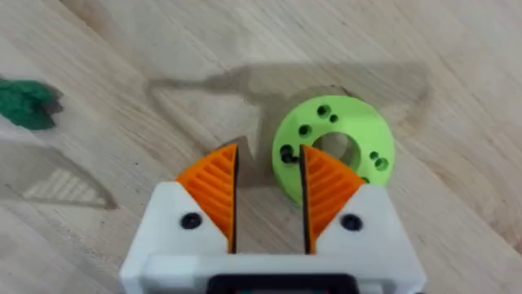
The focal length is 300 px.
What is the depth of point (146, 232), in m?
0.127
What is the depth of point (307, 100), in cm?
22.8
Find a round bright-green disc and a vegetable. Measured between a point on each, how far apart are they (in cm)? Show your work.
Round bright-green disc: at (358, 140), depth ~ 21.3 cm
Vegetable: at (29, 103), depth ~ 20.5 cm
Gap in the image plane ~ 23.0 cm
Depth gap = 21.3 - 20.5 = 0.8 cm
Straight-line distance = sqrt(gap in the image plane**2 + depth gap**2) = sqrt(23.0**2 + 0.8**2) = 23.0 cm
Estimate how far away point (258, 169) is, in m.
0.235
